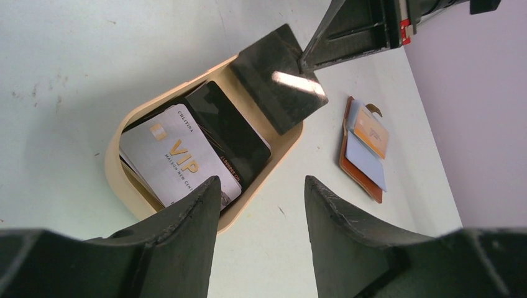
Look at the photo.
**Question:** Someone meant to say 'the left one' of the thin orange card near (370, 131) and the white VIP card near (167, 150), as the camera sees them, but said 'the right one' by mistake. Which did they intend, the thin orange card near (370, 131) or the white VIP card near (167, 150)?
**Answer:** the white VIP card

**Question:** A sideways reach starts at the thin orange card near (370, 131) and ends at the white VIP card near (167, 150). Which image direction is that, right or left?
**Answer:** left

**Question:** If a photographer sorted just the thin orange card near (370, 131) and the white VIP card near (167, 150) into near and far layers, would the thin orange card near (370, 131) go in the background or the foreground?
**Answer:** the background

